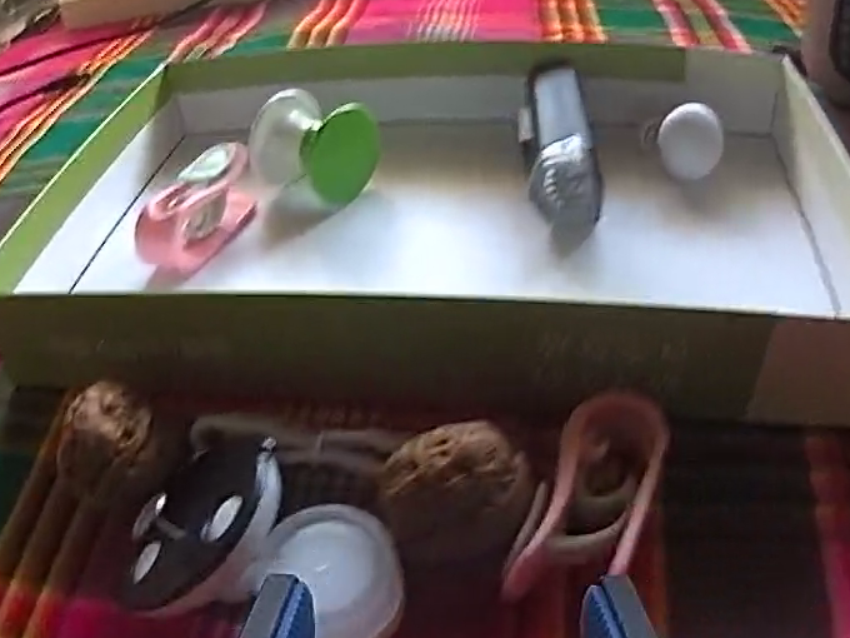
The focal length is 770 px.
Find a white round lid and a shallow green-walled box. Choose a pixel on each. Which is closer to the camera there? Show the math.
White round lid: at (338, 566), depth ≈ 14.1 cm
Shallow green-walled box: at (448, 347), depth ≈ 16.8 cm
Comparison: 14.1 < 16.8
Answer: white round lid
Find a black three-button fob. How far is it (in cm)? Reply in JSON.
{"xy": [198, 528], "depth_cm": 14.4}
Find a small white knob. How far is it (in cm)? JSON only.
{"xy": [691, 140], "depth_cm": 23.2}
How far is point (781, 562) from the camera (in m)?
0.152
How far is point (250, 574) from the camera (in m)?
0.142
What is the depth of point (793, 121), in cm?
23.3
